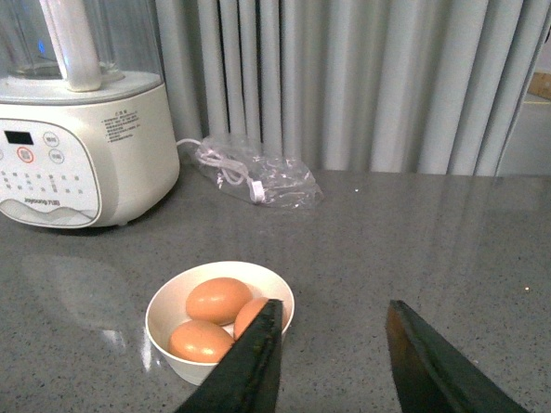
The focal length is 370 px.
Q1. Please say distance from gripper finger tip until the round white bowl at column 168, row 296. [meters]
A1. around 0.251 m

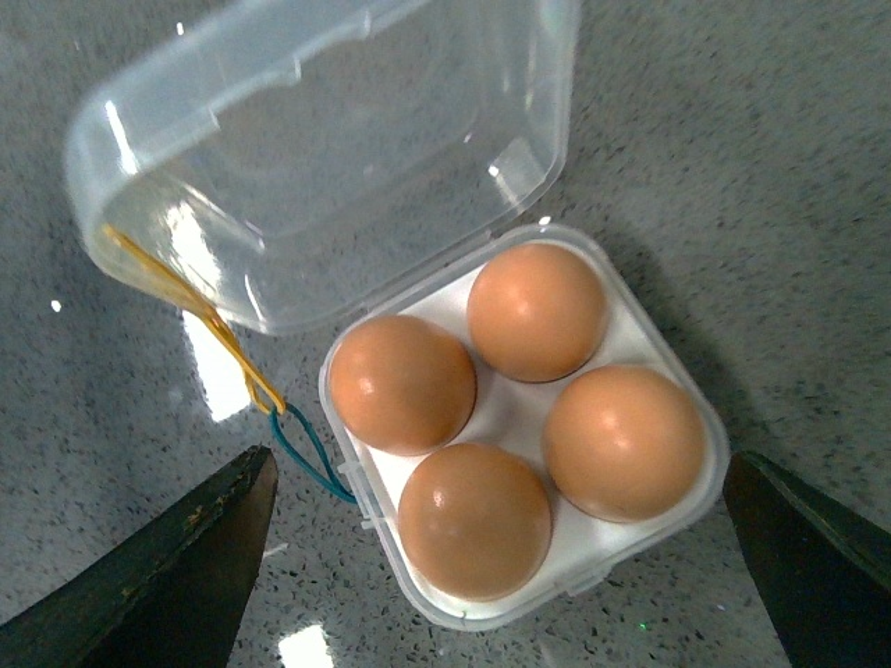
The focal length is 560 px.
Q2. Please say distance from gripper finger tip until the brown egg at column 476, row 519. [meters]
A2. around 0.040 m

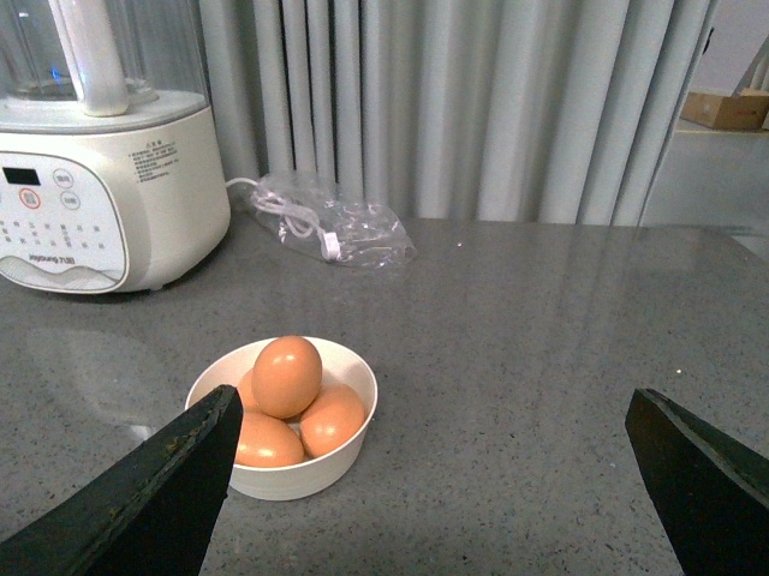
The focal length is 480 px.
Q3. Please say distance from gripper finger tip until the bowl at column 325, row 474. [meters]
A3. around 0.197 m

